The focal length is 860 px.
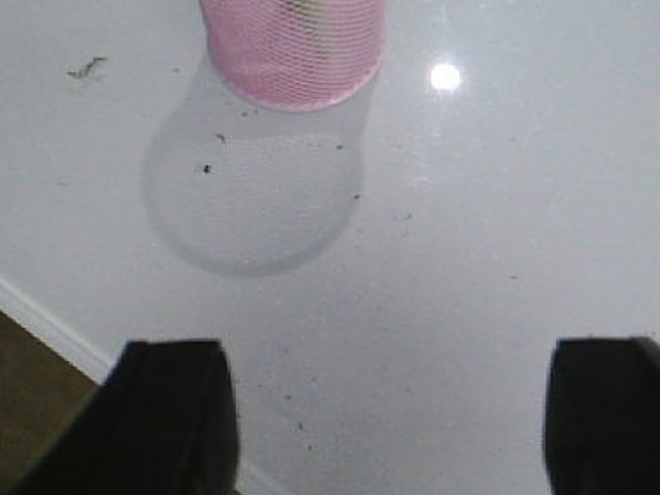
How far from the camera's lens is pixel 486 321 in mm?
347

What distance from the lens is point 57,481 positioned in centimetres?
9.0

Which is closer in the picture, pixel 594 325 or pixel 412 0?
pixel 594 325

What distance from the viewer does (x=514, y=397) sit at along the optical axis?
1.104 ft

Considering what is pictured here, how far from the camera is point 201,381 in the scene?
0.342ft

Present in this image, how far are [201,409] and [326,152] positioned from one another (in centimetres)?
28.1

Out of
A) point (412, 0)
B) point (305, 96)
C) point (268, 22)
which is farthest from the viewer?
point (412, 0)

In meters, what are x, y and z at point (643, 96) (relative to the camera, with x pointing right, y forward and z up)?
(0.141, 0.382, 0.068)

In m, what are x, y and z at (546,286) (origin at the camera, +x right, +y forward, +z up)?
(0.088, 0.352, -0.016)

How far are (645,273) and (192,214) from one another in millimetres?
188

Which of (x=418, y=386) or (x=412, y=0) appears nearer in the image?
(x=418, y=386)

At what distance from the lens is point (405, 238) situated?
0.359 m

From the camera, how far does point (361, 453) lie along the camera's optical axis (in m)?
0.330

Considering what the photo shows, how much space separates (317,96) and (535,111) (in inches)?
3.85

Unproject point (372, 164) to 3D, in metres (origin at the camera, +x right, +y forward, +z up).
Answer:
(0.018, 0.371, 0.036)

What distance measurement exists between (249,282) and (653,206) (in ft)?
0.568

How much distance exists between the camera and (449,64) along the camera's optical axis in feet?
1.276

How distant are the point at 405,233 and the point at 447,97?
0.225 feet

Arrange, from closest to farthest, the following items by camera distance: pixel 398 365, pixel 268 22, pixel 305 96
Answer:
pixel 268 22 < pixel 398 365 < pixel 305 96

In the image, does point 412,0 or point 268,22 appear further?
point 412,0

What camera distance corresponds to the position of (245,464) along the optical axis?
1.081 ft

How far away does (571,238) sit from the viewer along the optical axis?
35.8 cm

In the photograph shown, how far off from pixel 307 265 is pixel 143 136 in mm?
93
